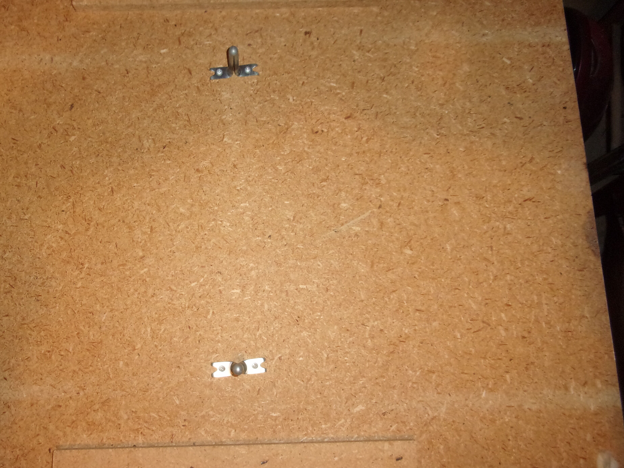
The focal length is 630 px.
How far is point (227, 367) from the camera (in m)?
0.39
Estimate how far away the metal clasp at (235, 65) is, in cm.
44.2
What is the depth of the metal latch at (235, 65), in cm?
44.2
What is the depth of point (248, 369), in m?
0.39
